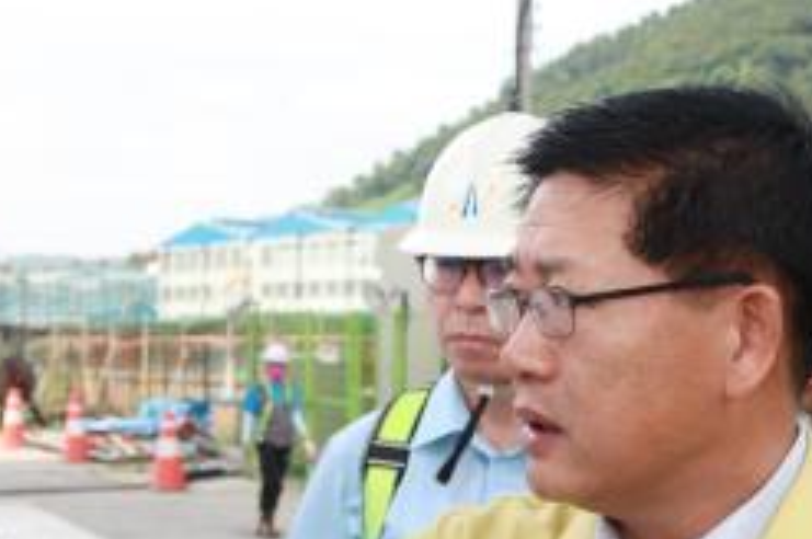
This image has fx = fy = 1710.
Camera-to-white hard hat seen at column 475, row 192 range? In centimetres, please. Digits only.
117.9
